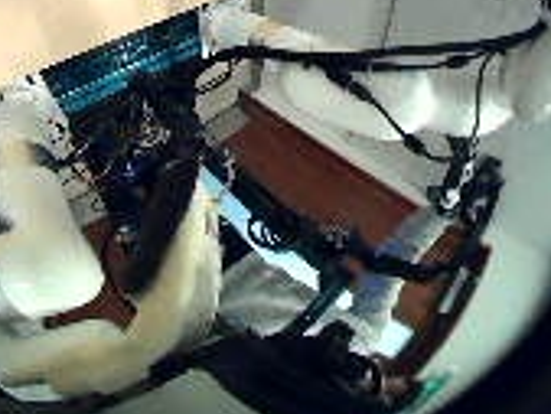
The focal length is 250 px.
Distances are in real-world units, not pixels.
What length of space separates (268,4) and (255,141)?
0.948 meters

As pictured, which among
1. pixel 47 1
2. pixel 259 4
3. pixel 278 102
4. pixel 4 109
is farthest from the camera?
pixel 278 102

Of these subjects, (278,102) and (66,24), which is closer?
(66,24)

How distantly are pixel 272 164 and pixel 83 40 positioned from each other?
5.002 ft

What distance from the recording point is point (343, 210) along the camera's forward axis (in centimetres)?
163.0

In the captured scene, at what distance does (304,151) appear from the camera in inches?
69.80

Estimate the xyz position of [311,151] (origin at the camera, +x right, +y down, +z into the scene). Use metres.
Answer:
(0.241, -0.353, 1.755)

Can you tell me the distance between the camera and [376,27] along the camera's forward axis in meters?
0.960

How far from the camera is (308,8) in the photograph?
3.445 feet

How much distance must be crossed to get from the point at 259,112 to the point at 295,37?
1.557m

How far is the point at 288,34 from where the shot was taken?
34.9 cm

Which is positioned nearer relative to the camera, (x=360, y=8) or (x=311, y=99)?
(x=311, y=99)

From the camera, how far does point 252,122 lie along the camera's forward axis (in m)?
1.849

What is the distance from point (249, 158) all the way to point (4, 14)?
1628mm

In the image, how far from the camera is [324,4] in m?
0.987

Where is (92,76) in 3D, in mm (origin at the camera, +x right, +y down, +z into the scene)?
(-312, -184, 315)

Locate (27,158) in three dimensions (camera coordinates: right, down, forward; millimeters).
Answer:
(-287, -10, 221)

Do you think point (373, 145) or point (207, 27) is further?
point (373, 145)

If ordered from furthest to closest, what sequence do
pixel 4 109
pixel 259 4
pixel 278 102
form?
1. pixel 278 102
2. pixel 259 4
3. pixel 4 109

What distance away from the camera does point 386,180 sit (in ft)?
5.294

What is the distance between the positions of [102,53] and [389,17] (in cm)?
116.0

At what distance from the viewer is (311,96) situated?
13.23 inches

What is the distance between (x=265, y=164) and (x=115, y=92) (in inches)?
53.17
